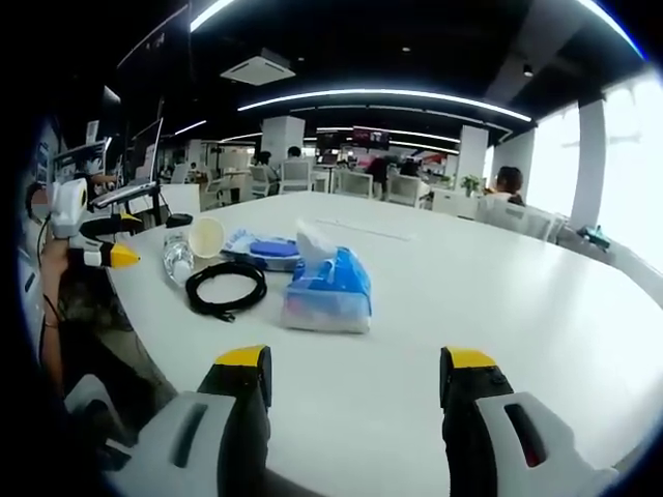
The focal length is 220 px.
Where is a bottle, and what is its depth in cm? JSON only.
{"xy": [178, 256], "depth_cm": 28.0}
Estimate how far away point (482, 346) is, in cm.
22.4
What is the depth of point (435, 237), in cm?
64.8
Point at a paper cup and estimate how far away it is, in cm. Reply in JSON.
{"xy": [205, 237], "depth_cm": 33.8}
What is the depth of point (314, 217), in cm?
72.8
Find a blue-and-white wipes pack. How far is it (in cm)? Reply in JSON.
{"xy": [327, 292], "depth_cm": 23.6}
